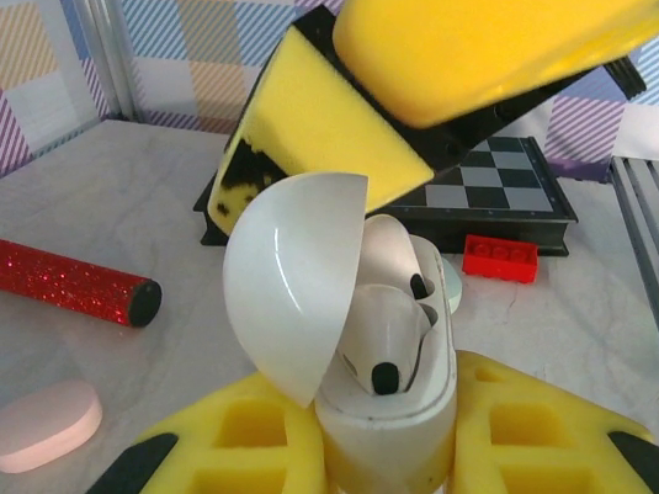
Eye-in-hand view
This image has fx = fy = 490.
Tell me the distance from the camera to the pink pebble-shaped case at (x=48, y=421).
284 mm
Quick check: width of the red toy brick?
37 mm
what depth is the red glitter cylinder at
371 mm
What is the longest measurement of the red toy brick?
64 mm
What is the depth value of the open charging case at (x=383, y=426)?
58 mm
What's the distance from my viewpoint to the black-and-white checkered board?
504 mm
